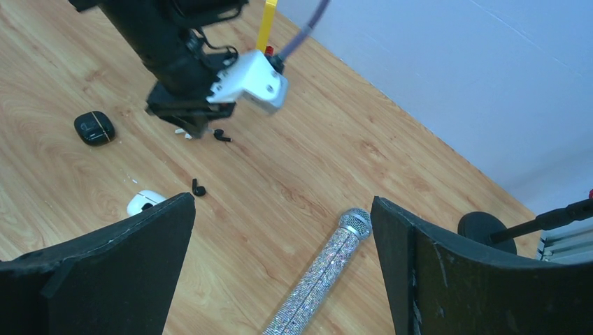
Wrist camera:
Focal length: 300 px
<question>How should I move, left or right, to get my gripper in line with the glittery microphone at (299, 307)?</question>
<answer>right</answer>
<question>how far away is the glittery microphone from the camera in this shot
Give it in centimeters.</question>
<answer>36.9</answer>
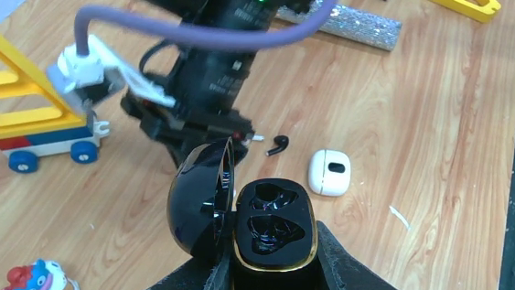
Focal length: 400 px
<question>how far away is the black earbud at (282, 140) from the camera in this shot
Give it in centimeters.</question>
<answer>46.1</answer>
